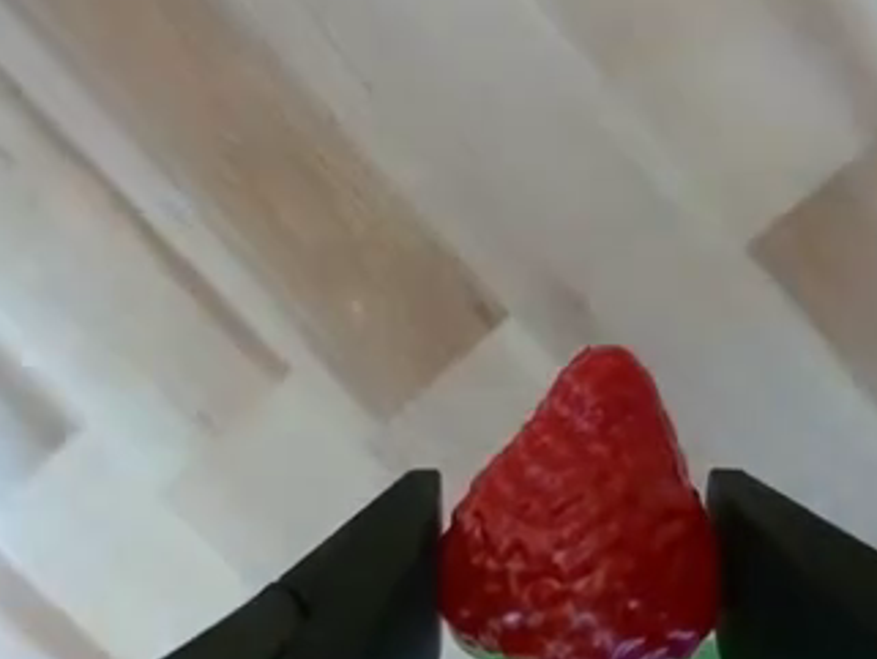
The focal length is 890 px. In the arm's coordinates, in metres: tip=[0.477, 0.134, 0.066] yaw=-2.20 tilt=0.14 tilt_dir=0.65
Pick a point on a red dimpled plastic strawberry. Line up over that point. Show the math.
Red dimpled plastic strawberry: at (580, 529)
Spot straight below the gripper: (592, 519)
Gap right in the image ≈ -0.001 m
Gap up in the image ≈ 0.009 m
Image right, in the arm's axes = (cos(yaw), sin(yaw)) = (cos(-2.20), sin(-2.20)) = (-0.589, -0.808)
Image up, in the arm's axes = (-sin(yaw), cos(yaw)) = (0.808, -0.589)
Move = gap right × image right + gap up × image up = -0.001 × (-0.589, -0.808) + 0.009 × (0.808, -0.589) = (0.008, -0.004) m
Goal = tip + move = (0.477, 0.134) + (0.008, -0.004) = (0.485, 0.130) m
Length of the move = √(0.008² + (-0.004)²) = 0.009 m
Already lined up (within 0.02 m)? 0.009 < 0.02, so yes
